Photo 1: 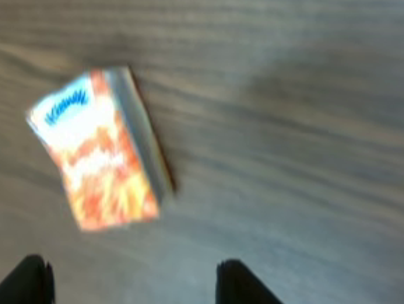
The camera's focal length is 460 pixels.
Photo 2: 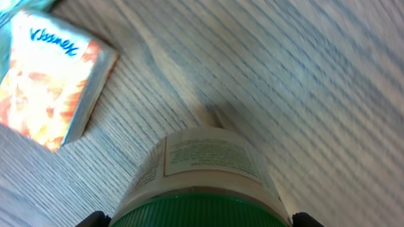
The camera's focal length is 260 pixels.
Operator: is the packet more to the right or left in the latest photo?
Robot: left
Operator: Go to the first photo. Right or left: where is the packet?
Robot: left
